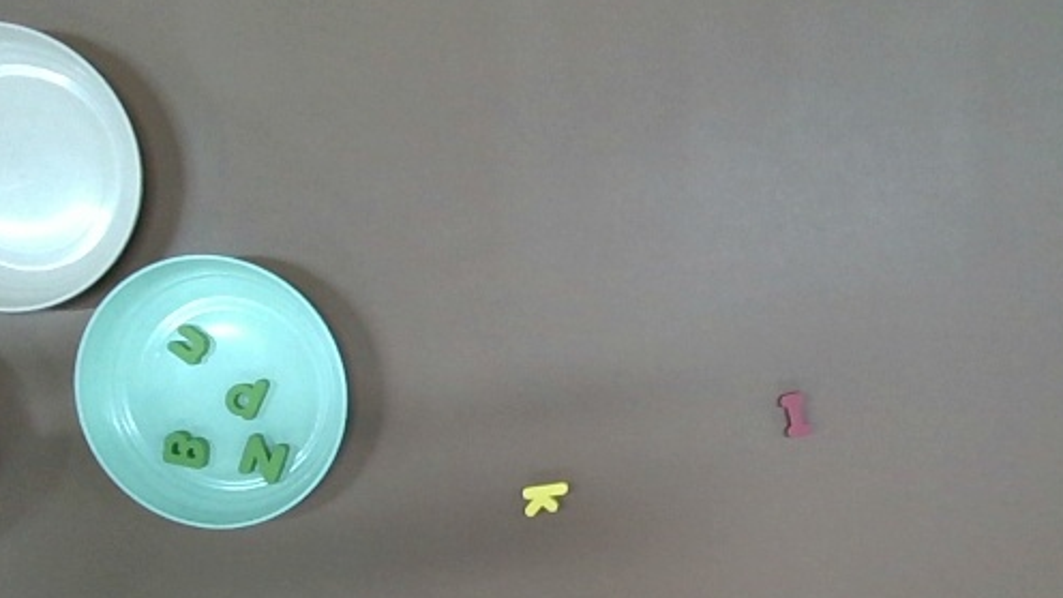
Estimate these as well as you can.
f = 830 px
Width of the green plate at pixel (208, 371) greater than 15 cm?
yes
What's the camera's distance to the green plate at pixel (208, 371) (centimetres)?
60.8
